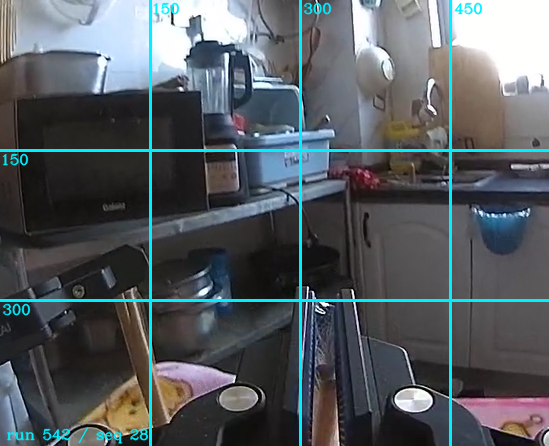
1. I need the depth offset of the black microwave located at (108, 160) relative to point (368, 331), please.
Around -0.89 meters, I think.
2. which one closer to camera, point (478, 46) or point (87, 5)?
Point (87, 5) is nearer the lens.
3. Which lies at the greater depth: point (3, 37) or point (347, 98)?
Probably point (347, 98).
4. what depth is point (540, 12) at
I'd estimate 1.70 meters.
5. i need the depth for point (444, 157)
I'd say 1.78 meters.
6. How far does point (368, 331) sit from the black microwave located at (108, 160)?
About 1.24 meters, straight-line.
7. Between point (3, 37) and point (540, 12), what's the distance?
It's about 2.01 meters.
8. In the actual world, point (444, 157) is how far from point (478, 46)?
That's roughly 0.55 meters.
